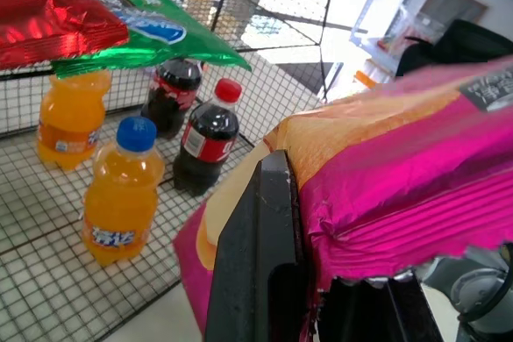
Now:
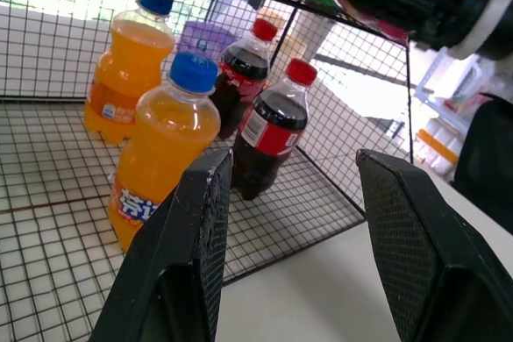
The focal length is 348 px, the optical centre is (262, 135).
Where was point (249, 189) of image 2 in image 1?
[198, 187]
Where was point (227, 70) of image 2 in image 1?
[164, 84]
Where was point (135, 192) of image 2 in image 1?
[104, 228]
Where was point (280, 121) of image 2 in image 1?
[215, 134]
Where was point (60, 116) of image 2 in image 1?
[14, 151]
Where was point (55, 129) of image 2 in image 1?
[13, 166]
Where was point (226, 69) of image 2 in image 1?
[163, 84]
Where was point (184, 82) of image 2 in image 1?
[130, 147]
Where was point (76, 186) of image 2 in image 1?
[48, 218]
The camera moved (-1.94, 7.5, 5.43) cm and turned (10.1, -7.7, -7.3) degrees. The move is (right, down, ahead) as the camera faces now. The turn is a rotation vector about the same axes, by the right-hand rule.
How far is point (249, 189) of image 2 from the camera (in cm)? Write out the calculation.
Same point in image 1: (198, 187)
Lens distortion: small
Without the rotation = (198, 187) rotated by (-10.1, 7.7, 7.3) degrees = (234, 245)
Disparity in y = 245 - 189 = 56 px
Pixels from centre = 245 - 135 = 110 px
Depth = (focal length * move down - pixels from centre * move ahead) / disparity = (348 * 7.5 - 110 * 5.43) / 56 = (2610 - 597.3) / 56 = 2012.7 / 56 = 35.9 cm
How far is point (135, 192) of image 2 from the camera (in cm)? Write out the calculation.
Same point in image 1: (104, 228)
Lens distortion: small
Without the rotation = (104, 228) rotated by (-10.1, 7.7, 7.3) degrees = (136, 272)
Disparity in y = 272 - 192 = 80 px
Pixels from centre = 272 - 135 = 137 px
Depth = (focal length * move down - pixels from centre * move ahead) / disparity = (348 * 7.5 - 137 * 5.43) / 80 = (2610 - 743.91) / 80 = 1866.09 / 80 = 23.3 cm
